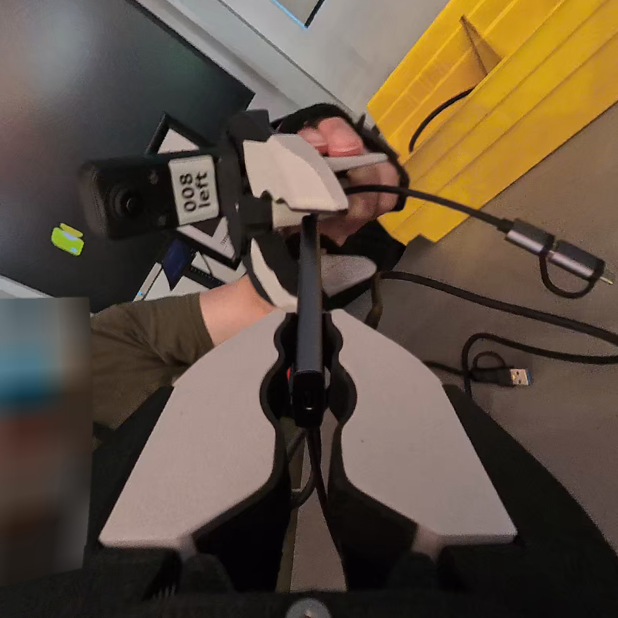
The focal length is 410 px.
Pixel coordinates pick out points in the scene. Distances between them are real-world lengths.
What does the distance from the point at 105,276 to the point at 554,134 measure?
220.7cm

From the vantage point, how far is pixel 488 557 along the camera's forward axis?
5.9 cm

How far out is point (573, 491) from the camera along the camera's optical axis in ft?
0.751

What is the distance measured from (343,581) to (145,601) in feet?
1.149

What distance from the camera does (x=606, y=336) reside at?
24.9 centimetres

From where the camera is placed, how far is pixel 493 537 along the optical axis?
6.1 cm

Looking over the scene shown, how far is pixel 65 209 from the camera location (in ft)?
6.130

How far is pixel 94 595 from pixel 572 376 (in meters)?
0.288

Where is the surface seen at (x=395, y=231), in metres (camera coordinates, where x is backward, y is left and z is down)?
(-0.443, -0.092, -0.079)

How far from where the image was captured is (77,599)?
0.054m

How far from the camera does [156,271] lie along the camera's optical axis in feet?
7.275

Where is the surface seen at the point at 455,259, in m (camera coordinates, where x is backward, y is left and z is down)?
(-0.420, -0.149, -0.047)

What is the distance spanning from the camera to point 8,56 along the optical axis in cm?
143.7

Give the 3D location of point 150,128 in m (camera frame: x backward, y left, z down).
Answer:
(-1.559, 0.575, -0.643)

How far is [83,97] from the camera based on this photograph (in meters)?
1.510

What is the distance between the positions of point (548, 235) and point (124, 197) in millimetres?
238
